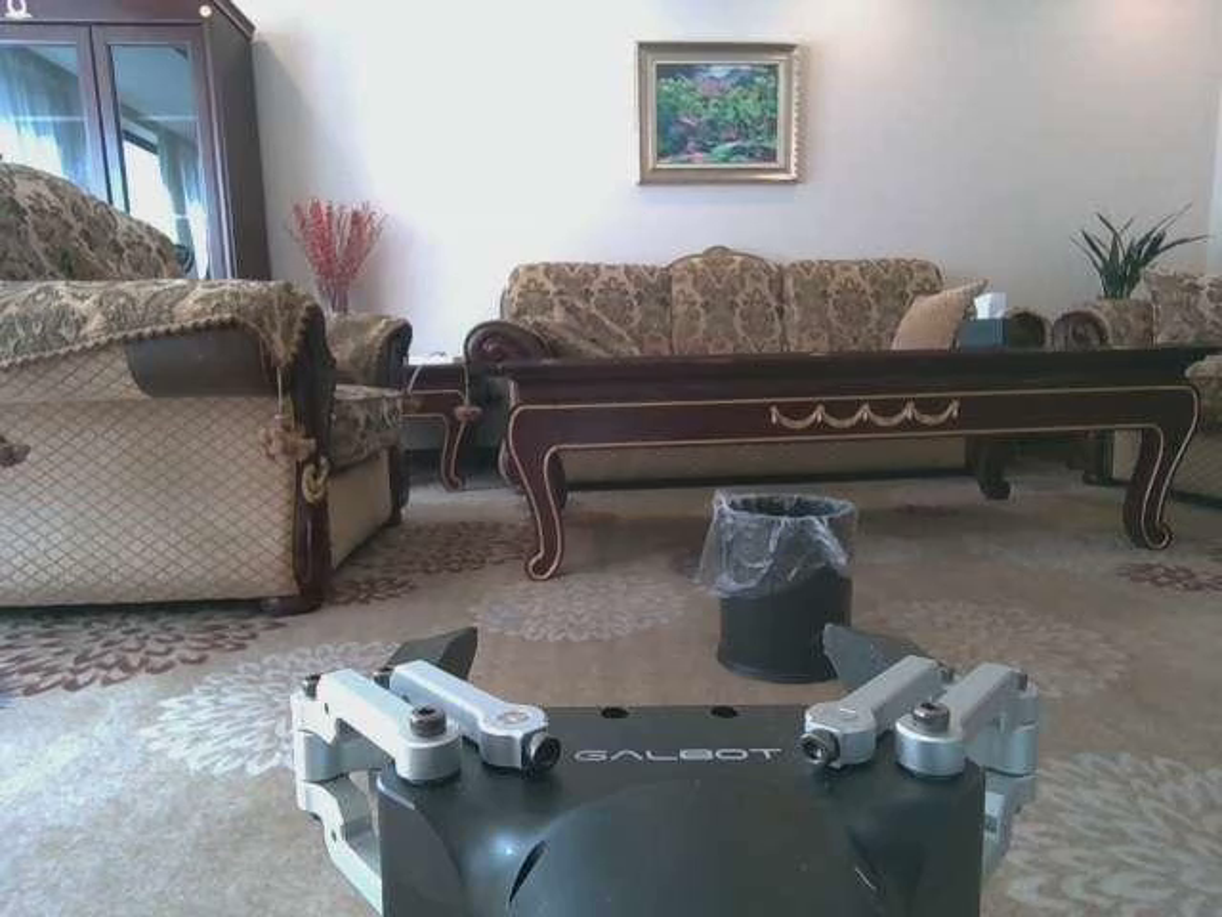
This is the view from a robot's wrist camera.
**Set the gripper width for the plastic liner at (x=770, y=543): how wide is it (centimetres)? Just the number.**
22.5

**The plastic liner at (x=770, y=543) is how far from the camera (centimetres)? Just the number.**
115.6

